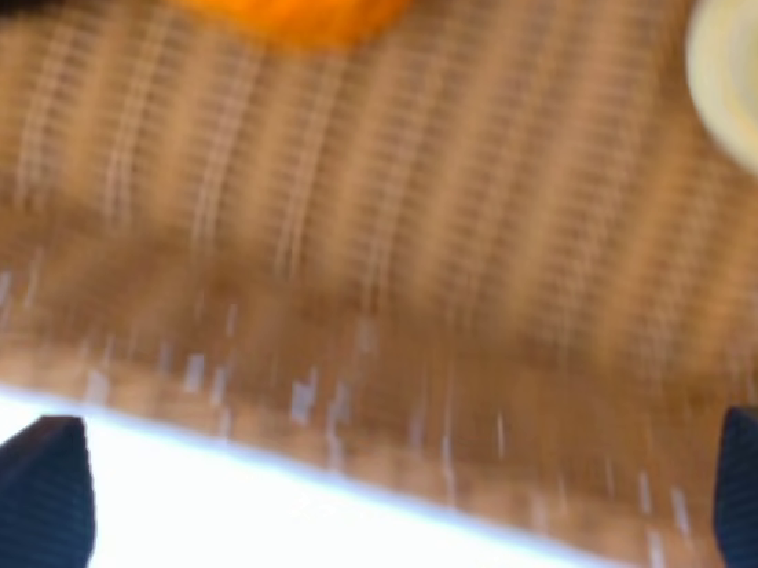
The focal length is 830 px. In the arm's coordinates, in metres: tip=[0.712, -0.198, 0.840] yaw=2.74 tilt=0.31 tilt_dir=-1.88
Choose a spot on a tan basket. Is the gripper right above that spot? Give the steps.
Tan basket: at (454, 264)
Where the gripper would land: (405, 327)
Error right in the image ≈ 0.014 m
Error up in the image ≈ 0.015 m
Image right, in the arm's axes = (cos(yaw), sin(yaw)) = (cos(2.74), sin(2.74)) = (-0.920, 0.391)
Image up, in the arm's axes = (-sin(yaw), cos(yaw)) = (-0.391, -0.920)
Move = error right · image right + error up · image up = 0.014 · (-0.920, 0.391) + 0.015 · (-0.391, -0.920) = (-0.019, -0.008) m
Target = tip + move = (0.712, -0.198) + (-0.019, -0.008) = (0.693, -0.206) m
Distance to move = √((-0.019)² + (-0.008)²) = 0.021 m
Lined up (within 0.02 m)? 0.021 ≥ 0.02, so no
